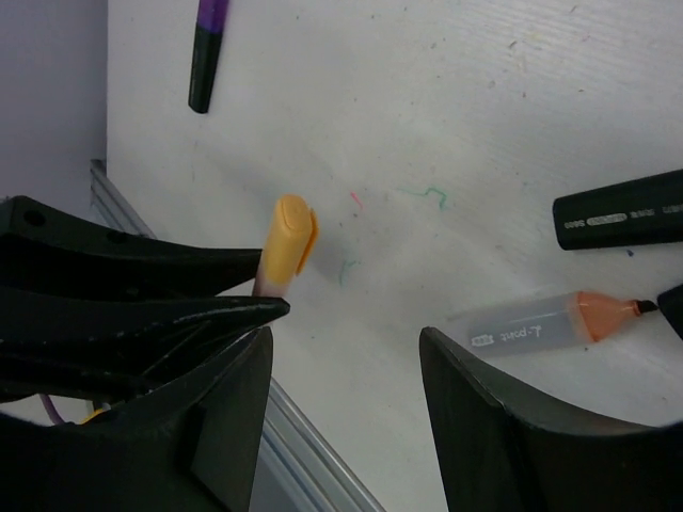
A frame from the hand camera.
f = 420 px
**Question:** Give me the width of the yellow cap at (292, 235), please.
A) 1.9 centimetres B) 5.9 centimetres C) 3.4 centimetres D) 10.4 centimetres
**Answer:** A

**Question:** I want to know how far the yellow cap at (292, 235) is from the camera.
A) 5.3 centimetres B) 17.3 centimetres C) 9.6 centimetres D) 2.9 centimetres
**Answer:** B

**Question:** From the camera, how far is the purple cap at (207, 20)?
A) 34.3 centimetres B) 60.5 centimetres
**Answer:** A

